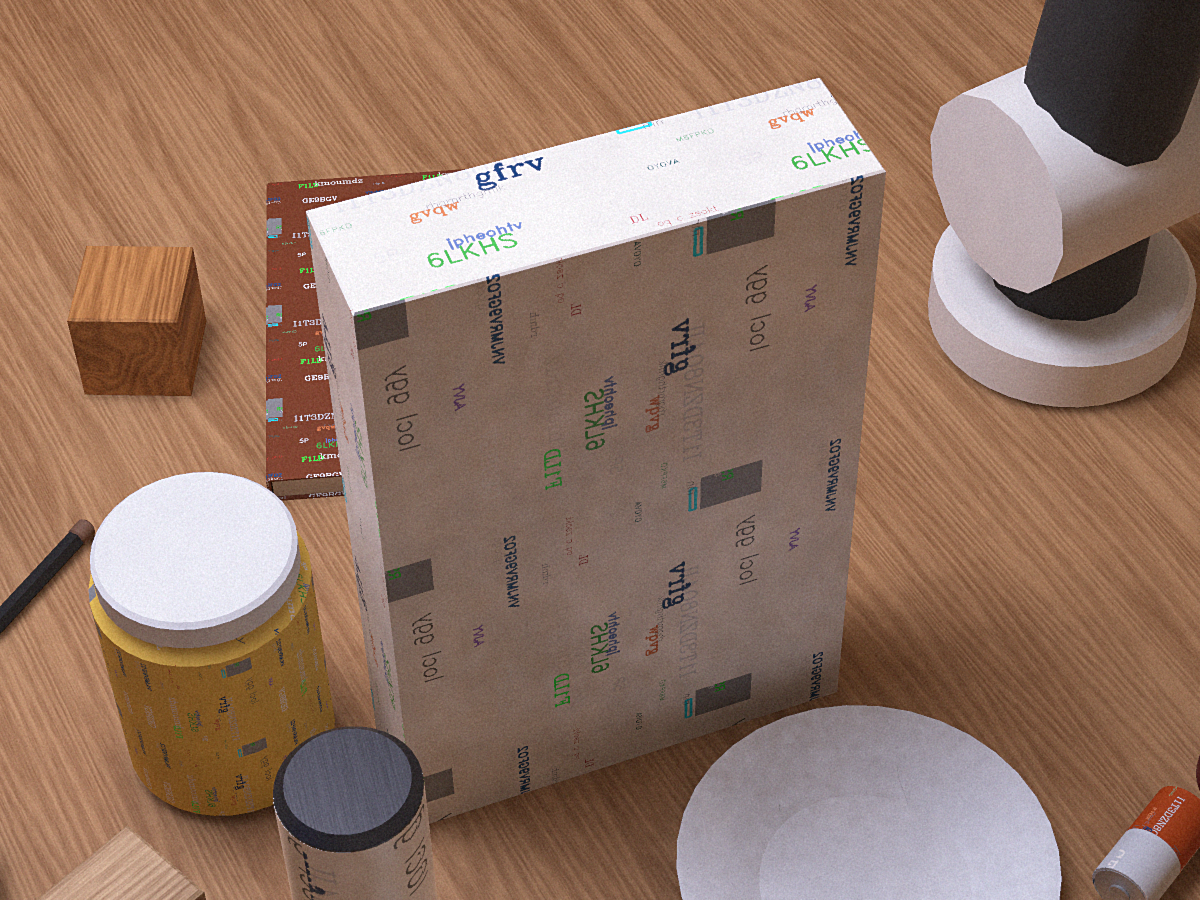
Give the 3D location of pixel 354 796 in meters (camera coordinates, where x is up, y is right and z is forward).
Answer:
(-0.121, -0.085, 0.860)

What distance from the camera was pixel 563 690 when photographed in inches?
38.59

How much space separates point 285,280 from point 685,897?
1.326 feet

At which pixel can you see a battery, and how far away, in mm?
(1152, 848), 969 mm

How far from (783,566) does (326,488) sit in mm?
254

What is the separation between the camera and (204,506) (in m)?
0.964

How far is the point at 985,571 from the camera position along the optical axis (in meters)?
1.099

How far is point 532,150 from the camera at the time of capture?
4.254 ft

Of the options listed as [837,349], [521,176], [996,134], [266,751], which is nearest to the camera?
[521,176]

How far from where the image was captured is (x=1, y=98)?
1.332m

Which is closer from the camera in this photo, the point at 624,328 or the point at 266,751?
the point at 624,328

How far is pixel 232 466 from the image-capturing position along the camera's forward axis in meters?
1.148

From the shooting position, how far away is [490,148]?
1298 mm

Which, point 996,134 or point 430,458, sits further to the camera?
point 996,134

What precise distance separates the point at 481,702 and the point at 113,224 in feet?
1.370

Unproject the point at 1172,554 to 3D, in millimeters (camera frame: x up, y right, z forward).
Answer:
(-47, 256, 1104)

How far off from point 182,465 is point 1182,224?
0.514 meters

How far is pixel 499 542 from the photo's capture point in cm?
90.1

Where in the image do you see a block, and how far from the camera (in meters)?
(137, 320), 1.142 meters
